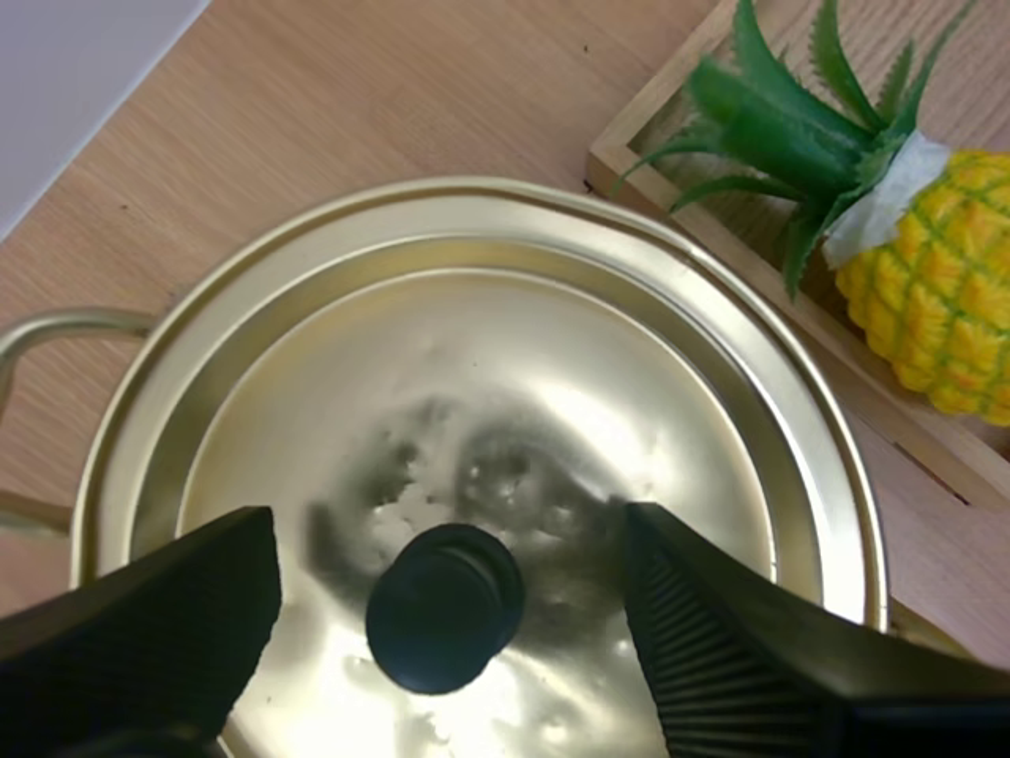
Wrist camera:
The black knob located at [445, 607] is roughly 2.3 centimetres across.
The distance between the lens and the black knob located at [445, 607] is 10.1 centimetres.
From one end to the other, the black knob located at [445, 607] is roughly 3.2 centimetres.
